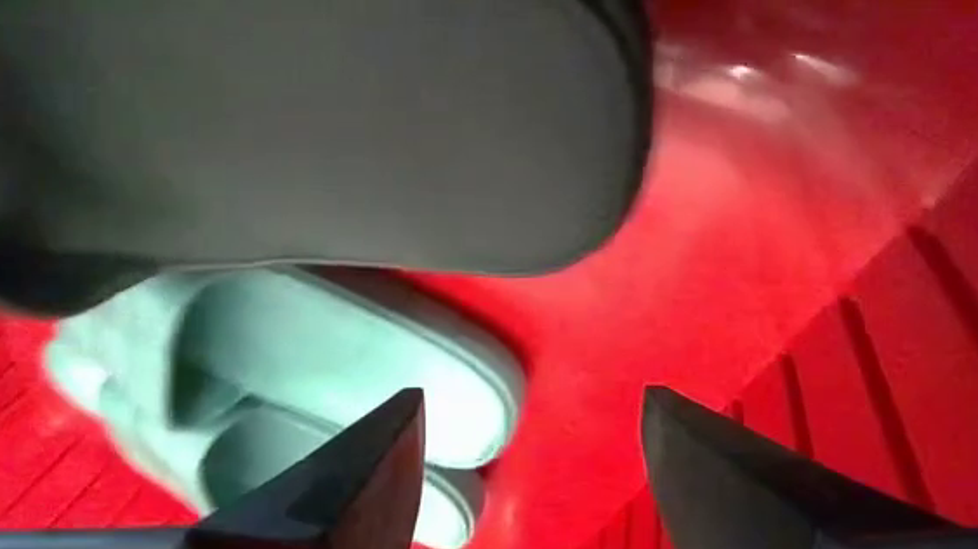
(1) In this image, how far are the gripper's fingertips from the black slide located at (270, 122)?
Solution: 0.088 metres.
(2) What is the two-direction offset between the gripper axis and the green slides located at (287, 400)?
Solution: 0.112 metres left, 0.083 metres down.
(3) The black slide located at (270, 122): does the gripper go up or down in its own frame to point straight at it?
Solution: Up.
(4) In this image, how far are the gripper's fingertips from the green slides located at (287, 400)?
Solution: 0.206 metres.
